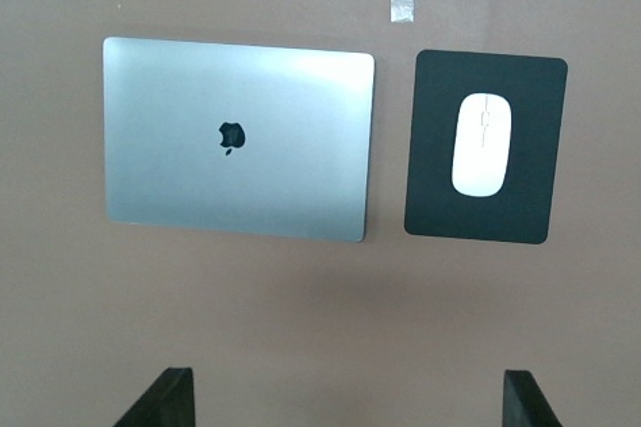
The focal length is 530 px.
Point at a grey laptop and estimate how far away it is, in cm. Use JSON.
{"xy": [241, 138], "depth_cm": 58.7}
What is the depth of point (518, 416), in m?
0.131
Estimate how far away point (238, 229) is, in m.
0.608
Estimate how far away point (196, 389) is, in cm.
65.6
